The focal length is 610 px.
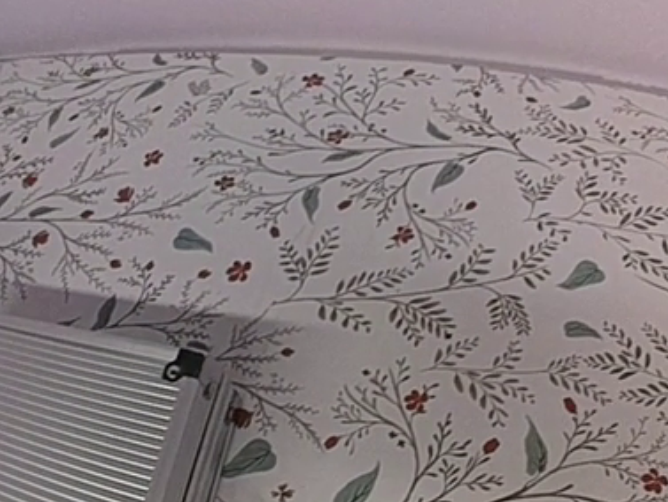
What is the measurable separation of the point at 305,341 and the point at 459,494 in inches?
4.90

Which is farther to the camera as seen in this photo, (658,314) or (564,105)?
(564,105)

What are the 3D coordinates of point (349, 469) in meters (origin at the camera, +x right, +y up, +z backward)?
(0.007, -0.113, -0.302)

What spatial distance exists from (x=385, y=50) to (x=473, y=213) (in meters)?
0.203

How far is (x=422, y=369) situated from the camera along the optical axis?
1.083ft

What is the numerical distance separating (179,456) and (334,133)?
27.5 cm

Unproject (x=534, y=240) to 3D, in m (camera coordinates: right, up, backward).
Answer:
(0.128, 0.008, -0.373)

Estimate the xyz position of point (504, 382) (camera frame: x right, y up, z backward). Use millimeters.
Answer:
(94, -72, -319)

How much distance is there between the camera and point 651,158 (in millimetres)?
405

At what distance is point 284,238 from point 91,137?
8.78 inches

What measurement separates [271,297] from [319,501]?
13.1 centimetres

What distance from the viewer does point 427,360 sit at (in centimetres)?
33.3

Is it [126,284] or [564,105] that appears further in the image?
[564,105]

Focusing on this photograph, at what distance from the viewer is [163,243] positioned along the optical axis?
409 mm

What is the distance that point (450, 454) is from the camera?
29.9 centimetres

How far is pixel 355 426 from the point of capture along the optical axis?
31.5 cm

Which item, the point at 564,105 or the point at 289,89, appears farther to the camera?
the point at 289,89

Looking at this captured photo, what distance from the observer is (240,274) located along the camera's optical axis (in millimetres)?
386

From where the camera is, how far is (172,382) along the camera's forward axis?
0.899ft

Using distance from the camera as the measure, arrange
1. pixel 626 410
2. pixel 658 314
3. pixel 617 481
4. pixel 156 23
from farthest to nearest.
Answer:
pixel 156 23 > pixel 658 314 > pixel 626 410 > pixel 617 481

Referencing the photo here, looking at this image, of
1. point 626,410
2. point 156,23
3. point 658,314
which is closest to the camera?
point 626,410

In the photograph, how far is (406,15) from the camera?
1.607 ft
